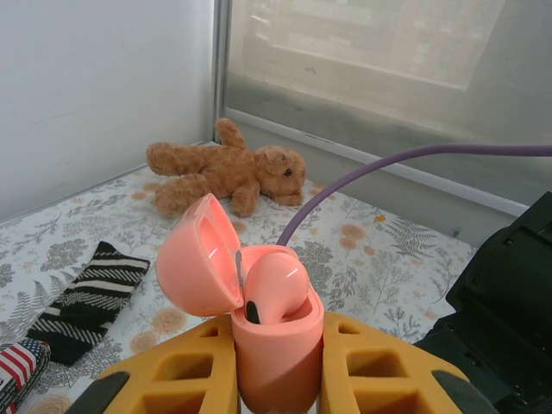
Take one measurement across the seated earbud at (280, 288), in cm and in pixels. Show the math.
True span ≈ 1.5 cm
Opposite edges: (245, 288), (308, 288)
Span in the image = 308 - 245 = 63 px
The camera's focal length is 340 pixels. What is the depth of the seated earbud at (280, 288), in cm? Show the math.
Distance = focal length * true span / span in the image = 340 * 1.5 / 63 = 8.1 cm
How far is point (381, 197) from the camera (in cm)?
84.0
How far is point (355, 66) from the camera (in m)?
0.753
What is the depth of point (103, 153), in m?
0.707
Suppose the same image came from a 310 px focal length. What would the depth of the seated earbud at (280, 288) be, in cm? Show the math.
Distance = focal length * true span / span in the image = 310 * 1.5 / 63 = 7.4 cm
